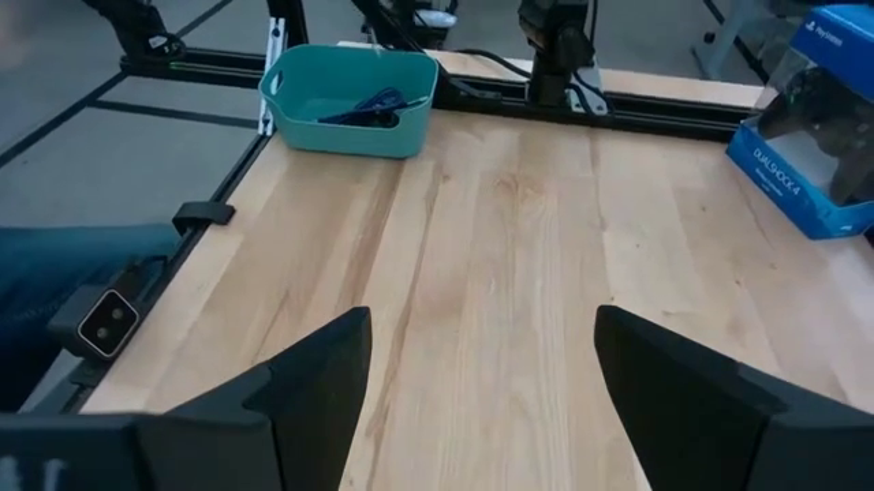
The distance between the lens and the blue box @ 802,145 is 47.9 cm.
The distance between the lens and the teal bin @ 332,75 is 58.6 cm.
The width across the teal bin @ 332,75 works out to 19.9 cm.
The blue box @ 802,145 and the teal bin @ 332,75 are 56.1 cm apart.
